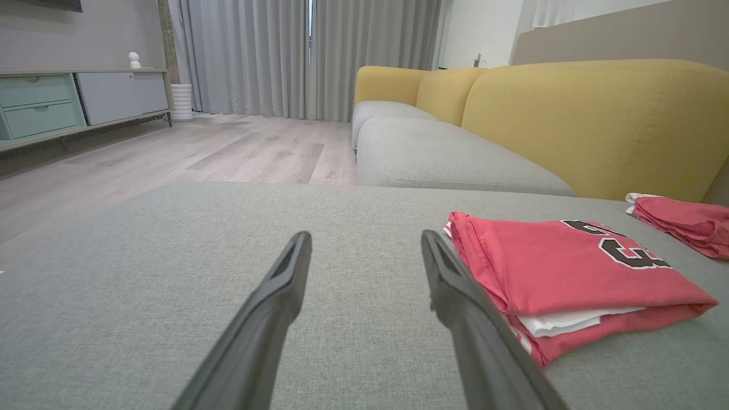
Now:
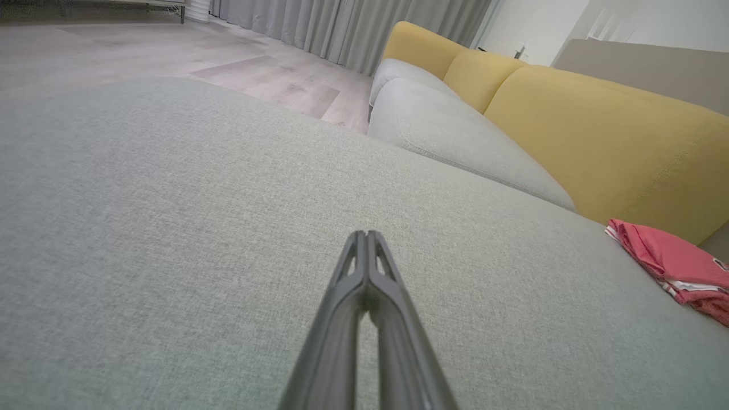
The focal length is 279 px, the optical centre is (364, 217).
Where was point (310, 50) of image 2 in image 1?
[289, 115]
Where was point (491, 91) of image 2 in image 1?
[461, 103]
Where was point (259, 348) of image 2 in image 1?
out of view
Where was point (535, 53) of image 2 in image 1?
[491, 56]
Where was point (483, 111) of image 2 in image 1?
[459, 124]
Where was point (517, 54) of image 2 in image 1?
[476, 63]
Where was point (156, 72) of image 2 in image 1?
[156, 177]
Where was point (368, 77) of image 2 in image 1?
[347, 123]
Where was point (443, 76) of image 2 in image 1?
[414, 102]
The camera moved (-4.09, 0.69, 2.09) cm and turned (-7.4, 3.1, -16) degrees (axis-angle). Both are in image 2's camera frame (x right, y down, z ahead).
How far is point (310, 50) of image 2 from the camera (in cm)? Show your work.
Match in image 1: (289, 115)
Lens distortion: small
Without the rotation = (289, 115) rotated by (7.4, -3.1, 16) degrees = (306, 50)
Disparity in x = 306 - 310 = -4 px, too small to triangulate
Estimated depth ~ 322.5 cm
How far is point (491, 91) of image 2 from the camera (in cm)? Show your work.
Match in image 1: (461, 103)
Lens distortion: small
Without the rotation = (461, 103) rotated by (7.4, -3.1, 16) degrees = (483, 93)
Disparity in x = 483 - 491 = -8 px, too small to triangulate
Estimated depth ~ 159.1 cm
